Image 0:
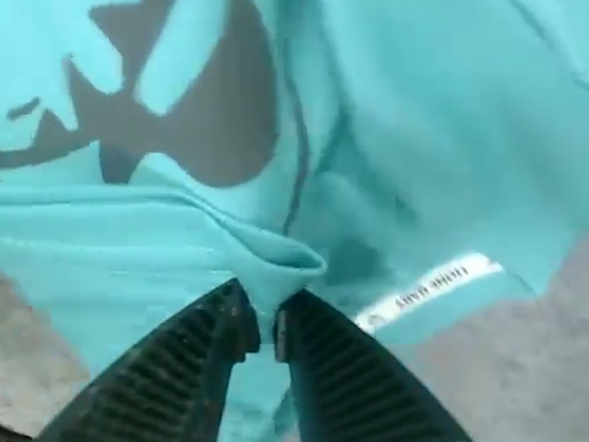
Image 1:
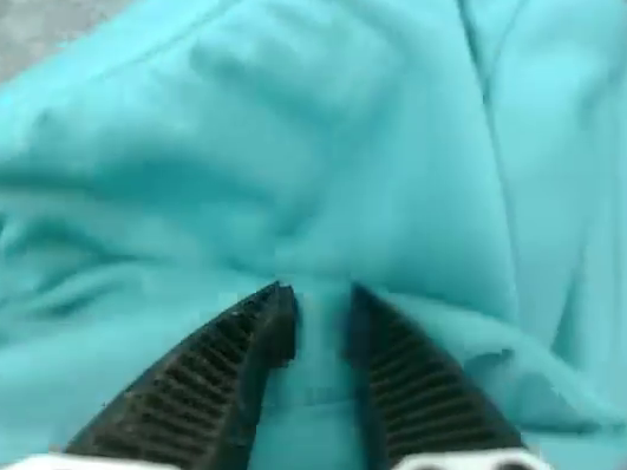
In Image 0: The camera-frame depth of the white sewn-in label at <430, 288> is 6.9 inches.
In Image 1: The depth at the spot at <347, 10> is 4.2 inches.
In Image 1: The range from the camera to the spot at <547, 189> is 4.4 inches.
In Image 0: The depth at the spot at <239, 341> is 4.8 inches.
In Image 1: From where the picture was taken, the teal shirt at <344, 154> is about 4.6 inches away.
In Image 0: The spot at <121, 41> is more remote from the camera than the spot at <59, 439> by 2.3 inches.
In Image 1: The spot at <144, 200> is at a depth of 4.8 inches.
